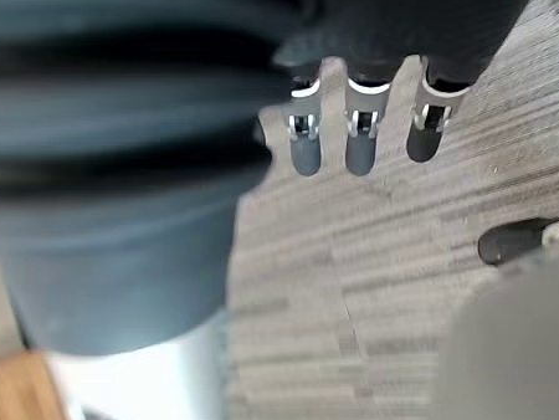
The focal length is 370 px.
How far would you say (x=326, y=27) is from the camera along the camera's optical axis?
2.74 inches

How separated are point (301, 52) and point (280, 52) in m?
0.012

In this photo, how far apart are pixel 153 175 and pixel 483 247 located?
1.819ft

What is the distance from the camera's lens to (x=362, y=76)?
13.0 centimetres

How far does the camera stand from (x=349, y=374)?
2.258 feet

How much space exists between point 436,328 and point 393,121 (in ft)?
1.095

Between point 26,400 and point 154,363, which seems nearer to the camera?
point 154,363

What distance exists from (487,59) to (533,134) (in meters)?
0.468

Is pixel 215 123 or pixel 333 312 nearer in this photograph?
pixel 215 123

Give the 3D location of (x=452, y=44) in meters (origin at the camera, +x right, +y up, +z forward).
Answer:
(0.038, 0.036, 0.080)

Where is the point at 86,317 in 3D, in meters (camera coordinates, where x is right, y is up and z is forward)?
(-0.034, -0.019, 0.069)

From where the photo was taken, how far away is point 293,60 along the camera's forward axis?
0.266 ft

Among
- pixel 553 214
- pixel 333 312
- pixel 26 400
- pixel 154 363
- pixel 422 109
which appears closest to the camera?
pixel 154 363

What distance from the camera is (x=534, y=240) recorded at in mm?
467

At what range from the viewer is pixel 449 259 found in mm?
547

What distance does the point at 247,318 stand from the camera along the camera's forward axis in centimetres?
82.5

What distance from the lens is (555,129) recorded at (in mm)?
449

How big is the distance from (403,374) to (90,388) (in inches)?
25.49

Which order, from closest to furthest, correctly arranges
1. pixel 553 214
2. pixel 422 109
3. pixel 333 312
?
pixel 422 109 → pixel 553 214 → pixel 333 312

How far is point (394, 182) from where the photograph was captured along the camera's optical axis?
579 mm

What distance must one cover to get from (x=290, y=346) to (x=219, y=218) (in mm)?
755

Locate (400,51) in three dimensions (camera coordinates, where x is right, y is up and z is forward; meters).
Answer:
(0.026, 0.034, 0.079)

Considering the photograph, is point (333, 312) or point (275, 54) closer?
point (275, 54)
